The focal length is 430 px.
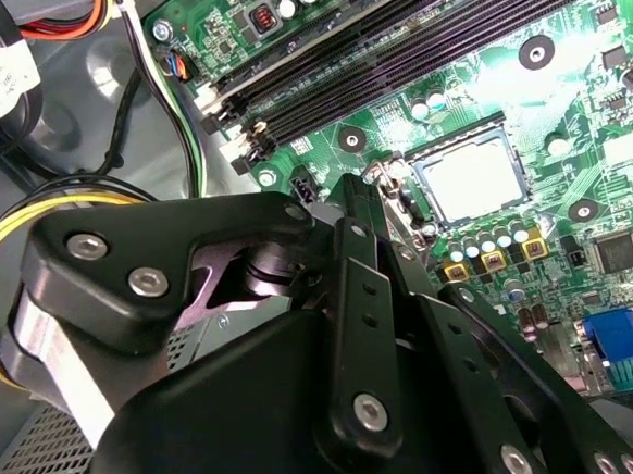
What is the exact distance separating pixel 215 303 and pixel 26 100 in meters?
0.082

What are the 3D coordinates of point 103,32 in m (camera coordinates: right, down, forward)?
(-0.090, -0.087, 0.181)

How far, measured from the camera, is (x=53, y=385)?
81 mm

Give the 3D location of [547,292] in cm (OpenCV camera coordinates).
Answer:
(11.9, 2.9, 21.8)

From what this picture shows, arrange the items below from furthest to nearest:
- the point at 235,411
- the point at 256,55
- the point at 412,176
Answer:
the point at 412,176, the point at 256,55, the point at 235,411

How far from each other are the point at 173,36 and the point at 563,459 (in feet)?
0.592

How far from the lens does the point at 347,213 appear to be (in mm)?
134

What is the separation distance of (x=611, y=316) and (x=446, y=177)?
0.121m

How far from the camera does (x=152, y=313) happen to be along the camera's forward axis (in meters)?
0.069

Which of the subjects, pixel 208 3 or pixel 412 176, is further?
pixel 412 176

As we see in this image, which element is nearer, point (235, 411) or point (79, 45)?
point (235, 411)

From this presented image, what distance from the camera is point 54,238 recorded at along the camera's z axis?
7.2 centimetres

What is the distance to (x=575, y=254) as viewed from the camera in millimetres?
192

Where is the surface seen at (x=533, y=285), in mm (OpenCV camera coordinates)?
(110, 25, 216)

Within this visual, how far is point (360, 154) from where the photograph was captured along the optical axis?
187 mm

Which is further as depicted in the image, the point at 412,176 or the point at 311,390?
the point at 412,176

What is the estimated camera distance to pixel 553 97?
16.0 cm

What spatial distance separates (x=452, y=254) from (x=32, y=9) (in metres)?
0.182

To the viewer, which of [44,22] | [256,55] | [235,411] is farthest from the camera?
[256,55]

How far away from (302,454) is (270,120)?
0.142 meters

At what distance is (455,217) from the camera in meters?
0.191

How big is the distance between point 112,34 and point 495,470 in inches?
8.01

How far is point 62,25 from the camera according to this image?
5.58 inches
